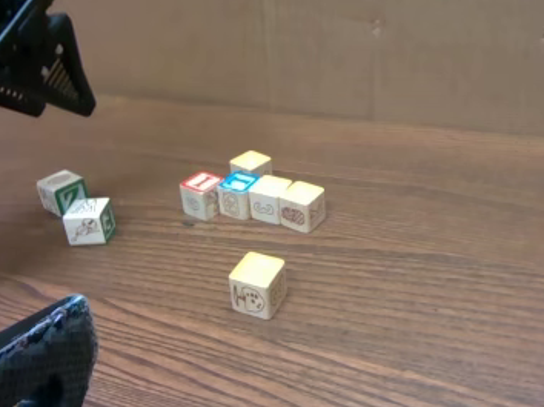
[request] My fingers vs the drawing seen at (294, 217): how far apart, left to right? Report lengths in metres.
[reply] The left-right offset of the drawing seen at (294, 217) with respect to the end effector is 0.035 metres to the left.
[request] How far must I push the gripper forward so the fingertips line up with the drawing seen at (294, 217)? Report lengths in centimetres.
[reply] The forward offset of the drawing seen at (294, 217) from the gripper's fingertips along the tool axis is 29.3 centimetres.
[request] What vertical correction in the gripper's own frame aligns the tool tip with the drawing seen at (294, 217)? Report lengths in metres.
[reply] The up/down offset of the drawing seen at (294, 217) from the tool axis, in the gripper's frame, is 0.168 metres down.
